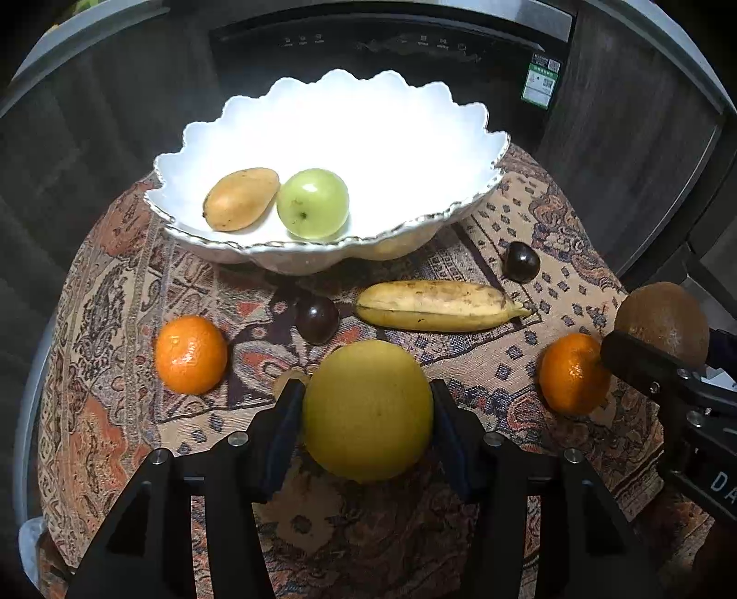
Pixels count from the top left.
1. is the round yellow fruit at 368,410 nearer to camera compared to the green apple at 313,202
Yes
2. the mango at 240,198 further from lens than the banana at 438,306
Yes
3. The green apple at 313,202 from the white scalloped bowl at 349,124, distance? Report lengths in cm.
16.6 cm
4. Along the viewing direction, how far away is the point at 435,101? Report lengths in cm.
21.8 cm
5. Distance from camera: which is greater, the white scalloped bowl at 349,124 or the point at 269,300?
The white scalloped bowl at 349,124
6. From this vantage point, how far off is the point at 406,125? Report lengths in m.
0.240 m
